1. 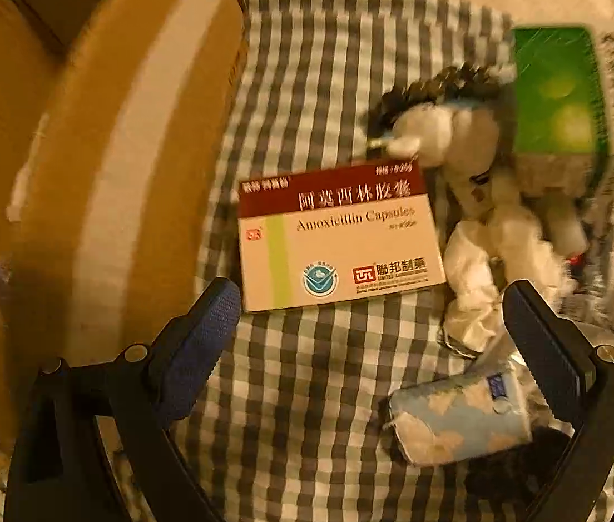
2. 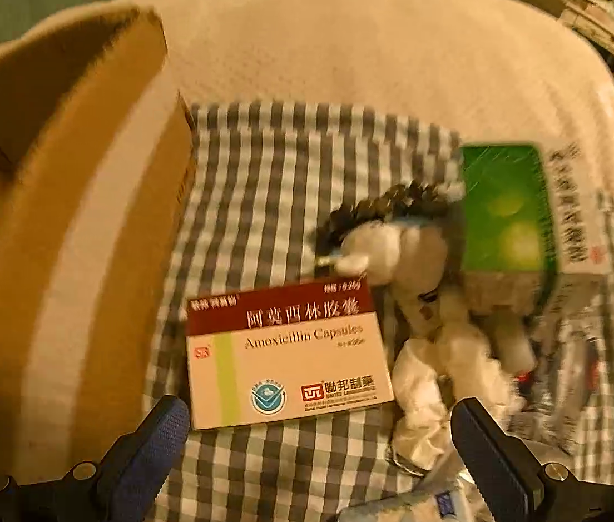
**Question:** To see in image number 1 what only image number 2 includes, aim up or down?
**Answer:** up

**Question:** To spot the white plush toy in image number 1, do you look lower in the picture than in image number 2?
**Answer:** no

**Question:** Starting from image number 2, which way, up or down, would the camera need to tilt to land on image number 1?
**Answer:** down

